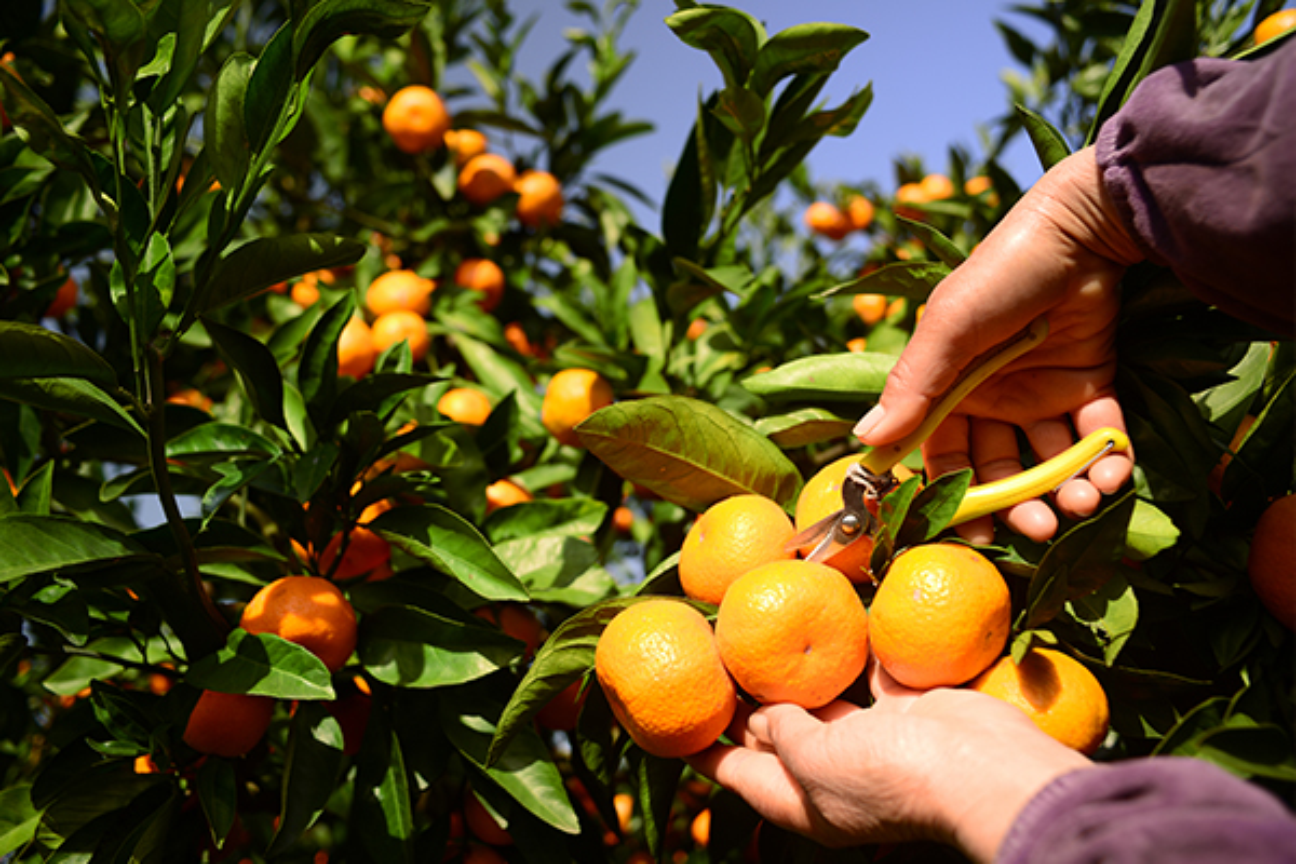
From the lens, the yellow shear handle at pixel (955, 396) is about 40.8 centimetres away.
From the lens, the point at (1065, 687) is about 34.0 centimetres away.
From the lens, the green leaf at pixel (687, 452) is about 40.9 centimetres away.
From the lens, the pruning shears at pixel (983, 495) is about 39.0 centimetres away.
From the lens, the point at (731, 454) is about 42.0 centimetres away.
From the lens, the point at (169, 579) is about 42.7 centimetres away.
